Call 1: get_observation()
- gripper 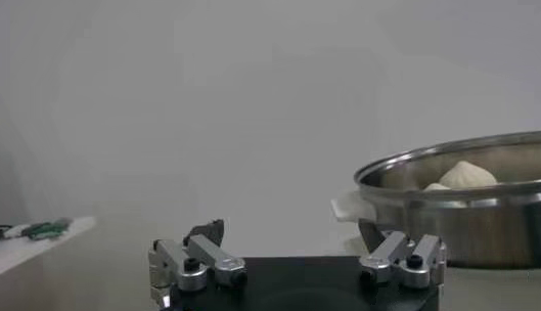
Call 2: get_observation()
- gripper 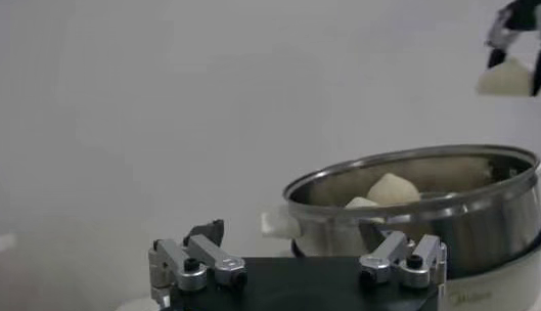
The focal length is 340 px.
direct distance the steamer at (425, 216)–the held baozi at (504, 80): 0.315 m
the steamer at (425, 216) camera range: 0.287 m
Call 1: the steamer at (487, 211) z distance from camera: 0.280 m
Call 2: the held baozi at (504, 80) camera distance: 0.469 m
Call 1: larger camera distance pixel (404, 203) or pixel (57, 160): pixel (57, 160)
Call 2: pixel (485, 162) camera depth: 0.456 m
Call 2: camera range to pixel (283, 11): 0.697 m
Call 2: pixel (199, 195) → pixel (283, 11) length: 0.428 m
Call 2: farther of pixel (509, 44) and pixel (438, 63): pixel (438, 63)
